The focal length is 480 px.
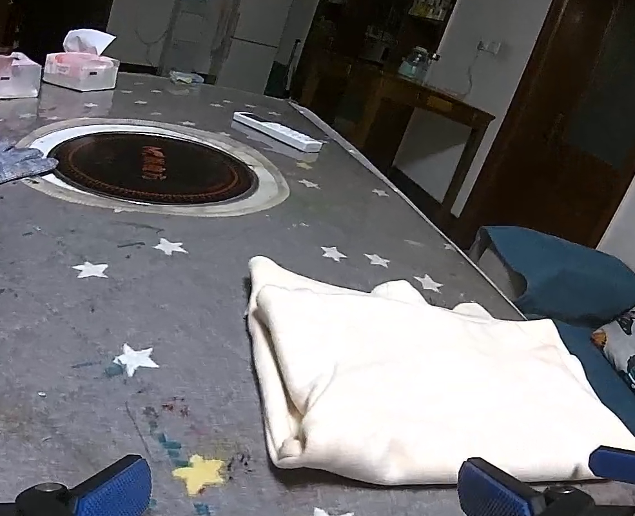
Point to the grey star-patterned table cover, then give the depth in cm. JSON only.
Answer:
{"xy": [45, 329], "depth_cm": 22.9}

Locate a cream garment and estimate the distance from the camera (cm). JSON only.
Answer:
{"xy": [419, 381], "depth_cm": 25.2}

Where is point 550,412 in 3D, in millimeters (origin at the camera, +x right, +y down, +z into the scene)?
(151, 93, 270)

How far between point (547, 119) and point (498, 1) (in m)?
0.833

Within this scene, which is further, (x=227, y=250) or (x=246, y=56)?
(x=246, y=56)

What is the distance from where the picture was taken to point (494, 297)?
468 millimetres

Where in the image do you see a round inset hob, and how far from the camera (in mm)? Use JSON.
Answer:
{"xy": [155, 171], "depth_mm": 486}

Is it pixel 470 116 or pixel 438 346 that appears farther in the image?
pixel 470 116

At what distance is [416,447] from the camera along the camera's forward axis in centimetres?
21.1

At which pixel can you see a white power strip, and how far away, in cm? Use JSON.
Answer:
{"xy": [280, 131], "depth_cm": 72.4}

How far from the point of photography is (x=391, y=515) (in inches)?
7.73

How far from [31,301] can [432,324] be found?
0.255 m

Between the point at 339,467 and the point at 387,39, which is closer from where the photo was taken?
the point at 339,467

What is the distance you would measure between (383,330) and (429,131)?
2.904m

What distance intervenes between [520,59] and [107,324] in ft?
8.680

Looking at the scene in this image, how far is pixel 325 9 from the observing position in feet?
14.880

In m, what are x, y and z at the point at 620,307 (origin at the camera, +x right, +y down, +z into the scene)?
(1.004, 0.120, 1.358)

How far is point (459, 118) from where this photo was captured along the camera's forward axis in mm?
2432

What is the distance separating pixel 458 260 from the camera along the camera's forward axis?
1.705 ft

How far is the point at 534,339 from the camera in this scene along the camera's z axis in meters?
0.367

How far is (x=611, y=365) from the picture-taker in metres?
1.187
